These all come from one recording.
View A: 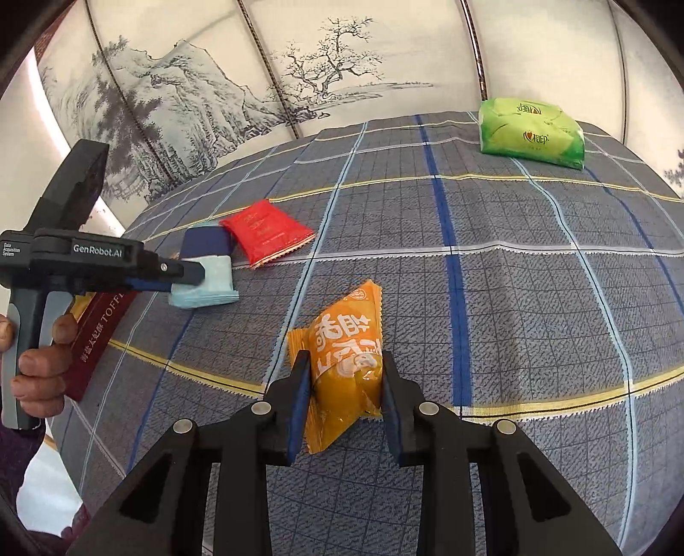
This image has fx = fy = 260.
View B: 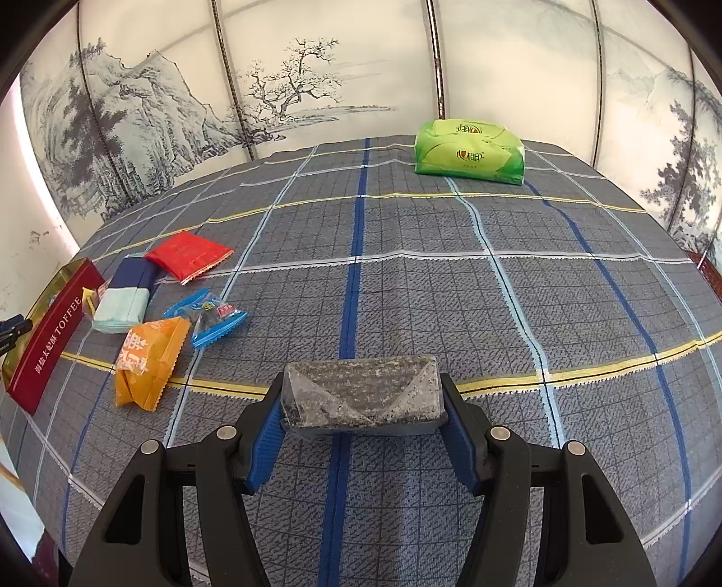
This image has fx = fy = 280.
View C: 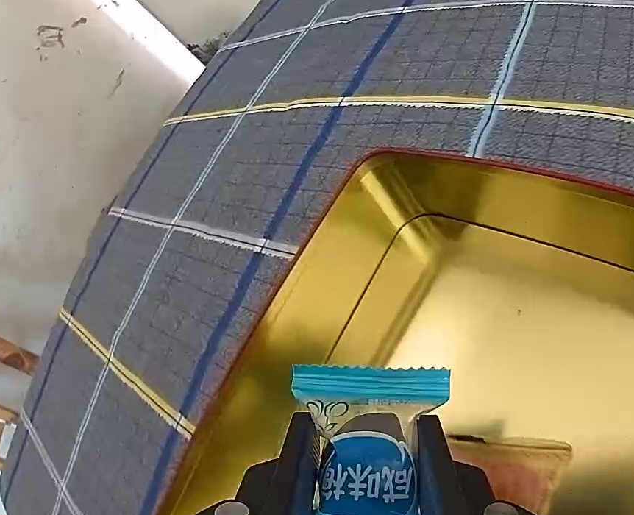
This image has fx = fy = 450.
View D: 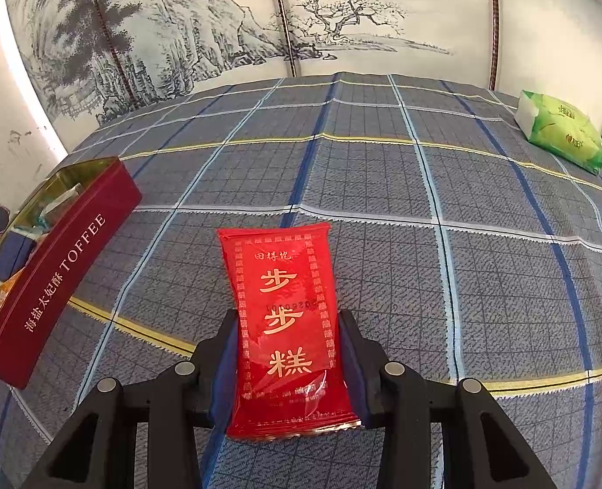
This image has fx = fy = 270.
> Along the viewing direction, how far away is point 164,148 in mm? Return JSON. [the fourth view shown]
{"estimate_mm": 308}
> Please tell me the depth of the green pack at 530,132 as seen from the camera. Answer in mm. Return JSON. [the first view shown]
{"estimate_mm": 193}
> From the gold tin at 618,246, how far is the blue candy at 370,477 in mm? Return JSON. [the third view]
{"estimate_mm": 112}
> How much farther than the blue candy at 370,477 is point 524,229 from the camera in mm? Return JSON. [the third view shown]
{"estimate_mm": 62}
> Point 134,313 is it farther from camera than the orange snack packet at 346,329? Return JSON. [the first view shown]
{"estimate": true}
